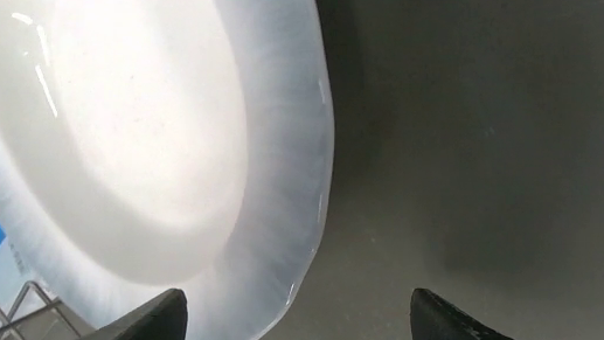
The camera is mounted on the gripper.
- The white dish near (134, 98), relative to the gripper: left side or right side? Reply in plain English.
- Left, I think.
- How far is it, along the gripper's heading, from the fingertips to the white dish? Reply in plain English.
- Roughly 3.2 inches.
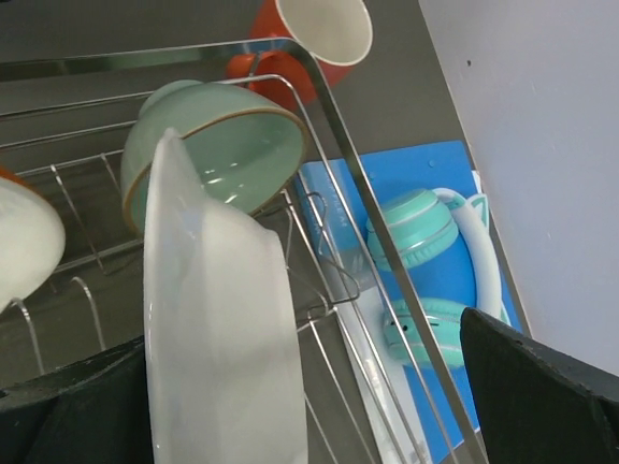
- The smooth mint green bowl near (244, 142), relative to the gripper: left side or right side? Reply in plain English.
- Left, I think.
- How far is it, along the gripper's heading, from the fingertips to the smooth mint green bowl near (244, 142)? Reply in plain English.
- Roughly 6.1 inches.
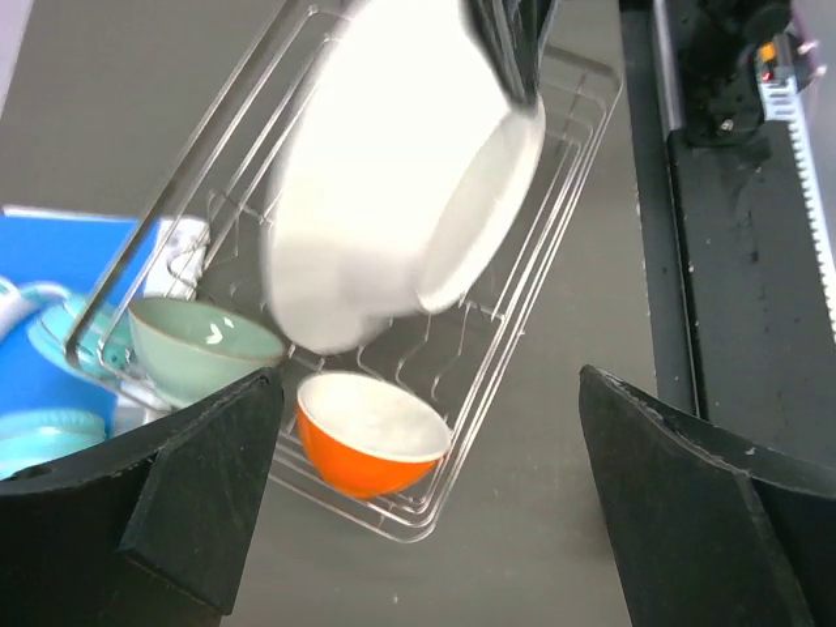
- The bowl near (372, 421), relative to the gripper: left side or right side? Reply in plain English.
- Left, I think.
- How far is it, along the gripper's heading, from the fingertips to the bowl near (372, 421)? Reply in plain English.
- Roughly 4.4 inches.
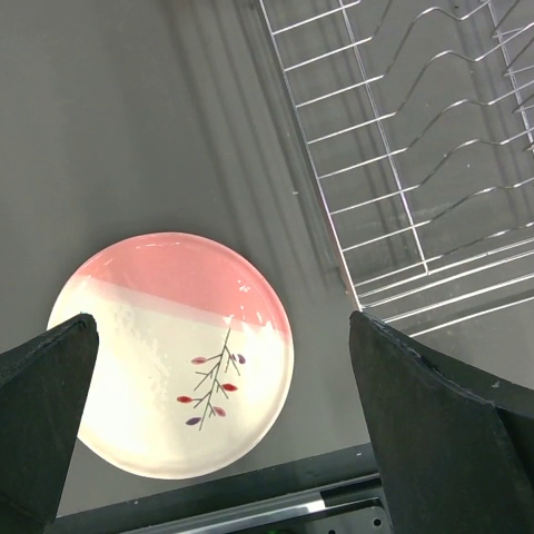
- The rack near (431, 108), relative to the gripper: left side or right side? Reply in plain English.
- Right, I think.
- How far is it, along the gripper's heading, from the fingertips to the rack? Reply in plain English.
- Roughly 10.0 inches.
